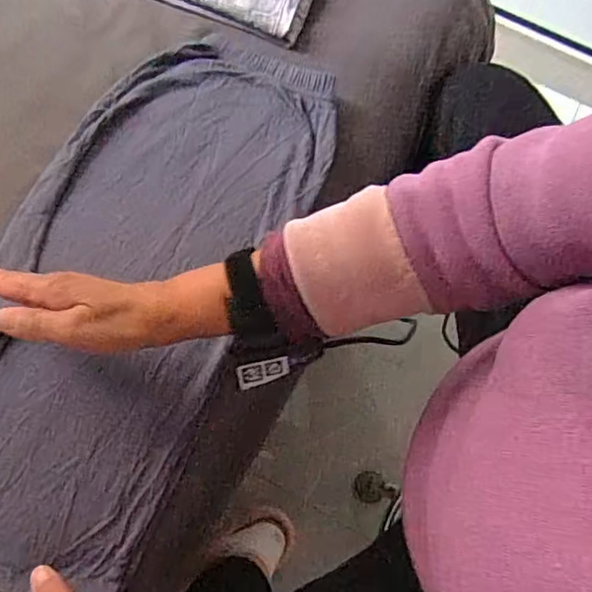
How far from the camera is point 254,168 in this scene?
54.0 centimetres

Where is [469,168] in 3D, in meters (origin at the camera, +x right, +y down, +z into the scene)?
(0.097, -0.074, 0.342)

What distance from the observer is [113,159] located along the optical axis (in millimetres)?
511

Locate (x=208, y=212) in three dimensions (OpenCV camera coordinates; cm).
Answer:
(-8.6, -7.7, 51.9)

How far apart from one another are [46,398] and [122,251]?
14.3 centimetres

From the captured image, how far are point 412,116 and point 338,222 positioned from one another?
0.307 m

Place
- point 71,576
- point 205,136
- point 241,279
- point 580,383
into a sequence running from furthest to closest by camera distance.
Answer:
1. point 205,136
2. point 71,576
3. point 241,279
4. point 580,383

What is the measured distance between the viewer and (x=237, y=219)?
0.522 m

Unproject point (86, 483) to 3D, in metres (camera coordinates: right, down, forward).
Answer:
(-0.173, 0.153, 0.437)

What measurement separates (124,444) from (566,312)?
0.339 m

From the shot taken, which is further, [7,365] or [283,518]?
[283,518]

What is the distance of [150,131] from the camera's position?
0.530m

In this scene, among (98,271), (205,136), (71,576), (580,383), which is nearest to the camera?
(580,383)

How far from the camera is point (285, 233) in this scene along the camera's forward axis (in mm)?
367

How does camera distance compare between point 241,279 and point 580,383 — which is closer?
point 580,383

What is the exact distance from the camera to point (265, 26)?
57.2 centimetres

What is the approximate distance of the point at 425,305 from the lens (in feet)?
1.198

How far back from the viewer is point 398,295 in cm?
35.6

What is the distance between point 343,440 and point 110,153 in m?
0.605

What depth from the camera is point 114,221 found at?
495 millimetres

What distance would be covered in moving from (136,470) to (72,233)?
21.4cm

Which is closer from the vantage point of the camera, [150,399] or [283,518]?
[150,399]

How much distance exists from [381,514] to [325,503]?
8.8cm
